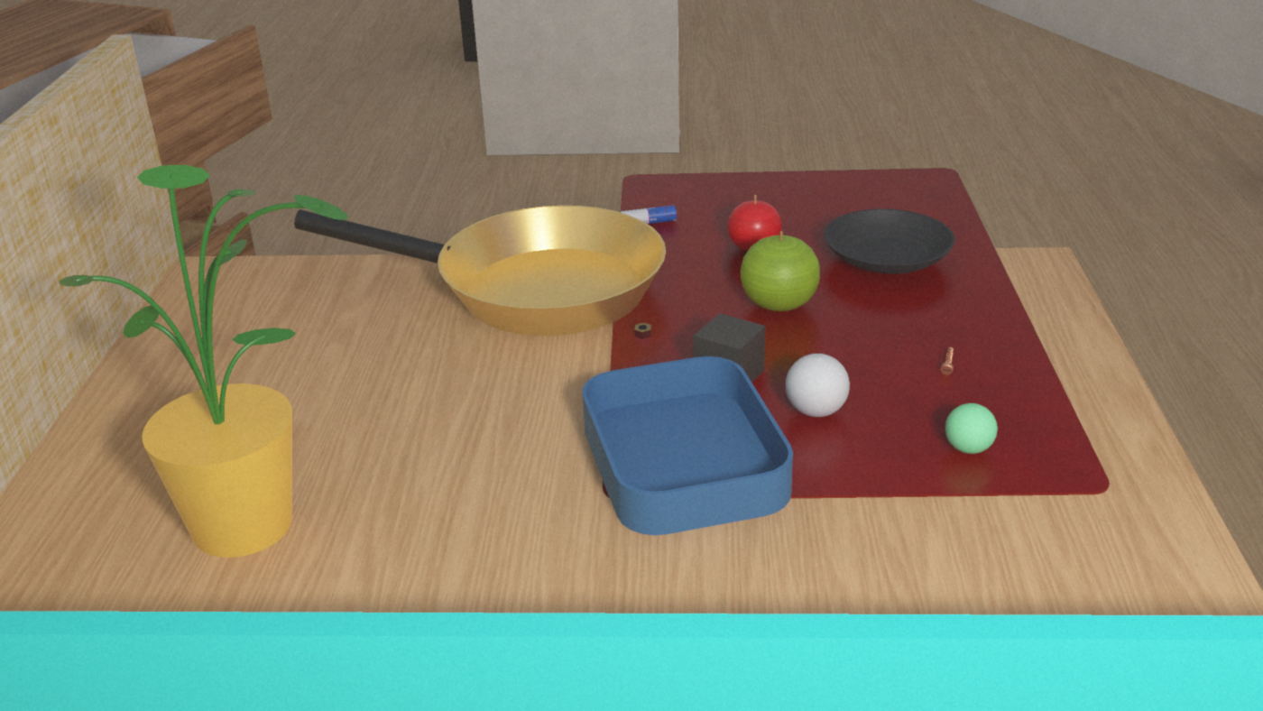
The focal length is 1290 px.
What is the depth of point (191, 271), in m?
1.454
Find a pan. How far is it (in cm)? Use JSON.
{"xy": [531, 264], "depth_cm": 142.6}
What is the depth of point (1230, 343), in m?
2.500
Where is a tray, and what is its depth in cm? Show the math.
Position in the image: (686, 446)
Edges: (595, 460), (778, 426)
Span in pixels = sqrt((778 - 595)**2 + (460 - 426)**2) = 186 px
True span ~ 15.7 cm
Distance from the camera = focal length * true span / span in pixels = 1290 * 15.7 / 186 = 108.9 cm
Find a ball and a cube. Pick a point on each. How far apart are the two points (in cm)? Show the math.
Ball: pixel (817, 385), depth ~ 112.5 cm
Cube: pixel (732, 343), depth ~ 118.0 cm
Gap across the image ~ 7.9 cm
Depth gap = 118.0 - 112.5 = 5.5 cm
Straight-line distance = sqrt(gap across the image**2 + depth gap**2) = sqrt(7.9**2 + 5.5**2) = 9.6 cm
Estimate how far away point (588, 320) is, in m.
1.290
